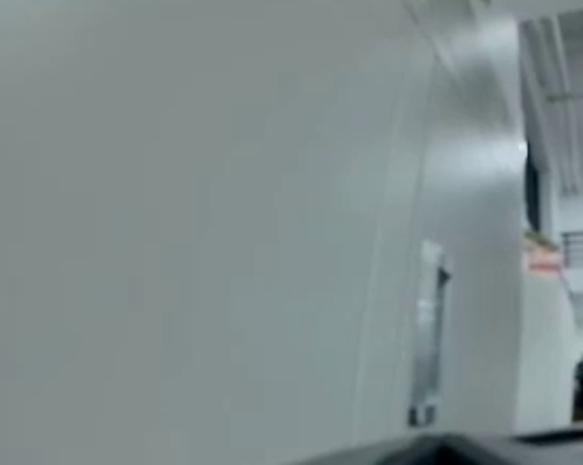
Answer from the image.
* **foreground pick, the surface at 556,410 vs the surface at 312,210:** the surface at 312,210
* **depth at the surface at 509,190:** 13 inches
* **greater camera distance (the surface at 534,120, the surface at 368,316):** the surface at 534,120
* **the surface at 312,210–the surface at 556,410 distance:** 14 inches
* **distance camera to the surface at 556,163:** 169 inches
